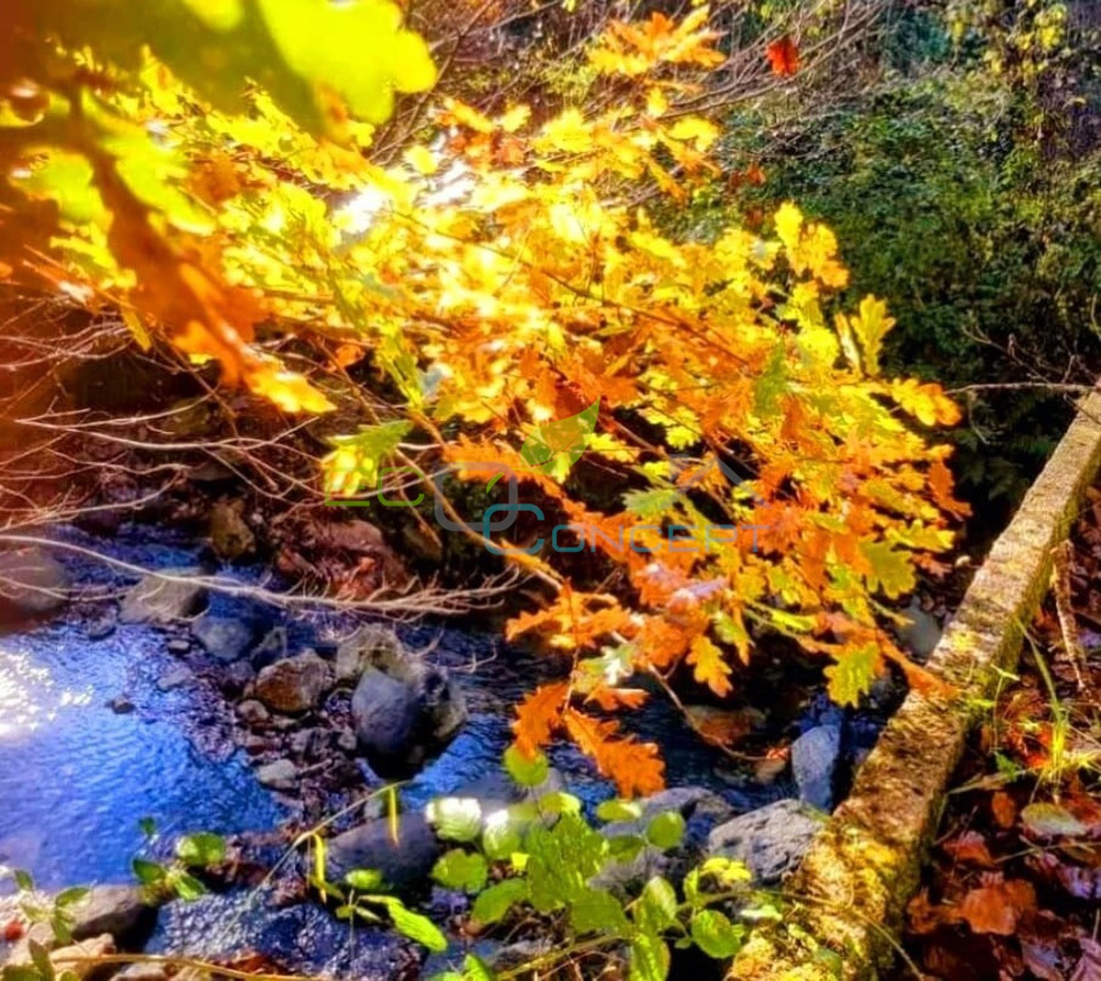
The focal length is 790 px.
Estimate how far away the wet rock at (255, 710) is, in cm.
535.2
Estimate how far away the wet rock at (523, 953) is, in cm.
343.4
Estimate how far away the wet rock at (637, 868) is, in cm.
361.9
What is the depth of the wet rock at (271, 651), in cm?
586.7
